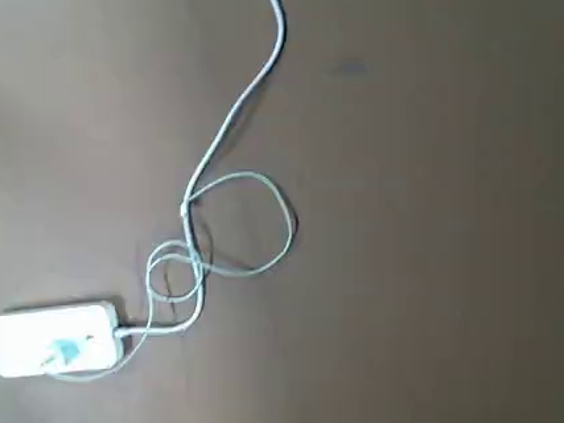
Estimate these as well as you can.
the strip camera depth:
67.7 cm
camera range to pixel x=161, y=302:
68.7 cm
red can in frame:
No
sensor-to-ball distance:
Not visible
measured depth of pixel x=332, y=29:
63.3 cm
